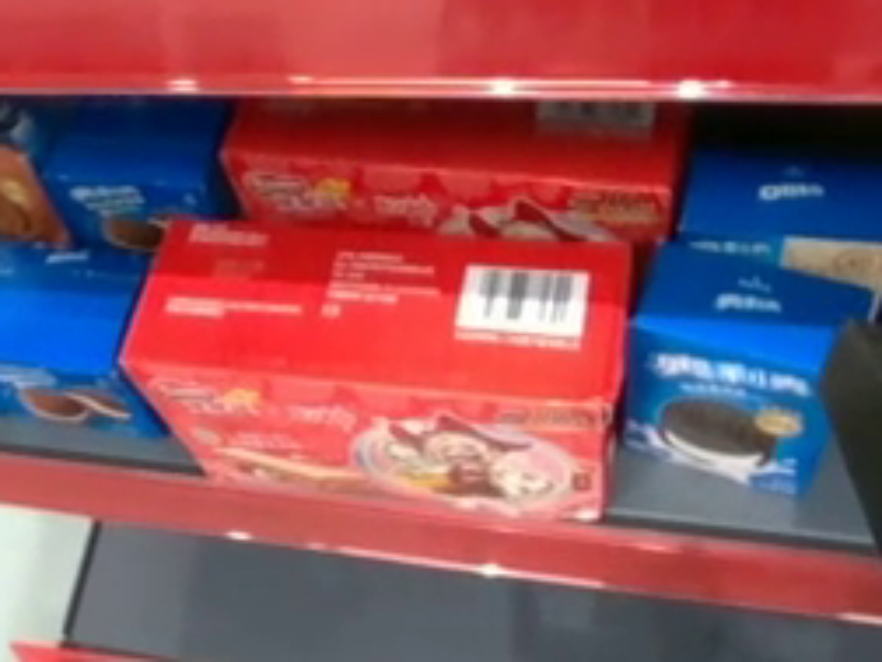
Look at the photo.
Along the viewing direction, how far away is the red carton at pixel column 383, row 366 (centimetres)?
54 centimetres
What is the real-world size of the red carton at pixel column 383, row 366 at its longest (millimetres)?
237 millimetres
